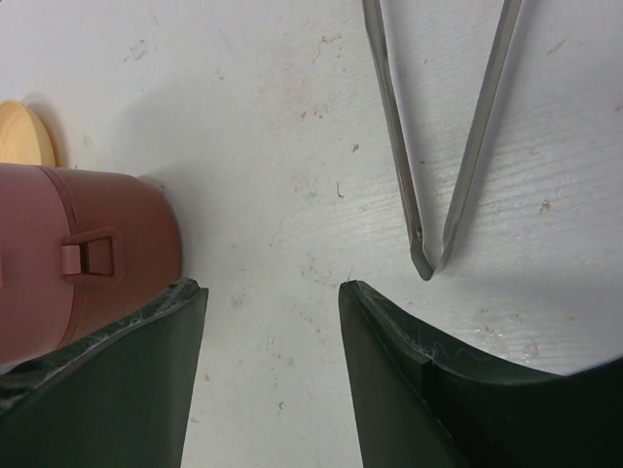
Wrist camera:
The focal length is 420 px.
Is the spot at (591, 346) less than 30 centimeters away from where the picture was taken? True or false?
true
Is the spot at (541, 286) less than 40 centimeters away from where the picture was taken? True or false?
true
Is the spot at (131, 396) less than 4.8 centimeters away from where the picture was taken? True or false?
false
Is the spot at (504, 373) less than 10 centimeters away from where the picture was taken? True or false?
true
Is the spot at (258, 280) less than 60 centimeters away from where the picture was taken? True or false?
true
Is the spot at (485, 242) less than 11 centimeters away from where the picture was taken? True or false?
false
